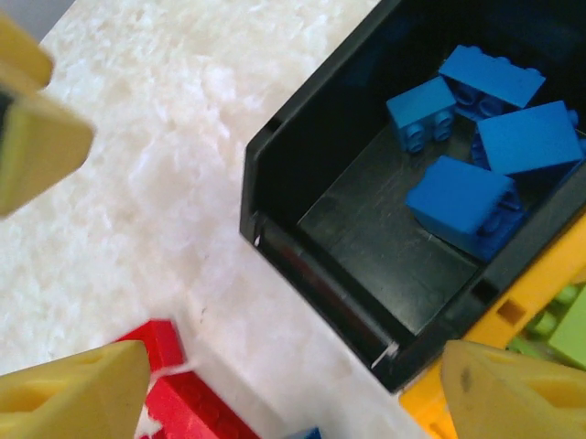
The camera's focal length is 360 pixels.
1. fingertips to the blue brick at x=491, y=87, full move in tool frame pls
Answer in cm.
Move the gripper 10.1 cm to the right, 5.6 cm up and 12.6 cm forward.
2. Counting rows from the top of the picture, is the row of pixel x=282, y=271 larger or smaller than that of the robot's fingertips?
The row number is smaller for pixel x=282, y=271.
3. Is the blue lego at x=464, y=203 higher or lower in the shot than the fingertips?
In the shot, the blue lego at x=464, y=203 appears higher than the fingertips.
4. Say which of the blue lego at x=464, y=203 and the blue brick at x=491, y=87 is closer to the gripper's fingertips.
I'd say the blue lego.
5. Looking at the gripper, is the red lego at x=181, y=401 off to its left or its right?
Going by the photo, left.
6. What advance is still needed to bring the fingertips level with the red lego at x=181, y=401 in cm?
6.7 cm.
